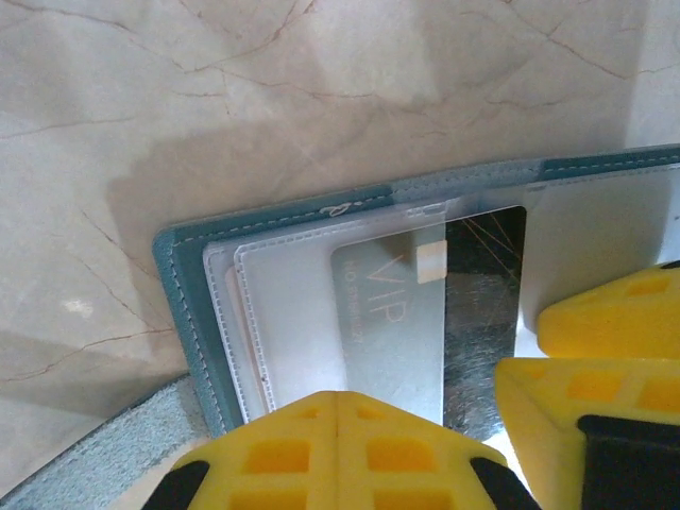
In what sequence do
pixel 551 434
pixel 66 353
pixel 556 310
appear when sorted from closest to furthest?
pixel 551 434 → pixel 66 353 → pixel 556 310

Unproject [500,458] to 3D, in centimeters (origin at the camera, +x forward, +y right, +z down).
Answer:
(6.4, 2.6, 3.1)

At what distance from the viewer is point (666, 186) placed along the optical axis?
12.2 centimetres

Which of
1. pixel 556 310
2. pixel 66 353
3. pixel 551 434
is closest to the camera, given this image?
pixel 551 434

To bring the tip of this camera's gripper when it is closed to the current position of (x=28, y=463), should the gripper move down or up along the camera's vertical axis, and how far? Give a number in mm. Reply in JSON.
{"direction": "down", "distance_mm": 19}

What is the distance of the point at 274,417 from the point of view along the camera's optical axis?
3.02 inches

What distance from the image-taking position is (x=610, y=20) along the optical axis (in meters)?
0.107

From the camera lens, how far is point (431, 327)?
0.116 meters

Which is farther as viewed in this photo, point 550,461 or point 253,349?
point 253,349

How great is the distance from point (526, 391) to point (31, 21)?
11.9 cm

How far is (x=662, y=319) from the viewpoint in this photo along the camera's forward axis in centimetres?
10.2

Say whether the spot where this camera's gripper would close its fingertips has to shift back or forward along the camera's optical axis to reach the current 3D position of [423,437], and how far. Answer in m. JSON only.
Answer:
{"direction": "back", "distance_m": 0.023}

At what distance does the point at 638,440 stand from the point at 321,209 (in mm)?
74

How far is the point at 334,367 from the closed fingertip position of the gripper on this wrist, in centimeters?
2.1

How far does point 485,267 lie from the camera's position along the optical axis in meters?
0.113

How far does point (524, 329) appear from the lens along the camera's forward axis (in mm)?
126

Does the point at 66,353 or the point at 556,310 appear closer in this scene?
the point at 66,353

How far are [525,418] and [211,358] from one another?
2.91 inches

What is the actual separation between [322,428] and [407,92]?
0.076m

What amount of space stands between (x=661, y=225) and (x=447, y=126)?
0.078 meters

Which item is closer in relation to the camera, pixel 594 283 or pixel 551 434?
pixel 551 434

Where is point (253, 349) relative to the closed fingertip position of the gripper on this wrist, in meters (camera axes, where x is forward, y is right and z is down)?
(0.012, -0.021, -0.012)

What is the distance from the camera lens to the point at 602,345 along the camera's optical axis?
0.115 meters

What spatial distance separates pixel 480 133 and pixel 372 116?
1.22 inches

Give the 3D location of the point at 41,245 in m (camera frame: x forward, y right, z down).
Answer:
(0.088, -0.062, -0.002)

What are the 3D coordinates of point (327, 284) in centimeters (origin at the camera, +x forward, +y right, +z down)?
(10.3, -0.2, 0.7)

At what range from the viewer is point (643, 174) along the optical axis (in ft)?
0.387
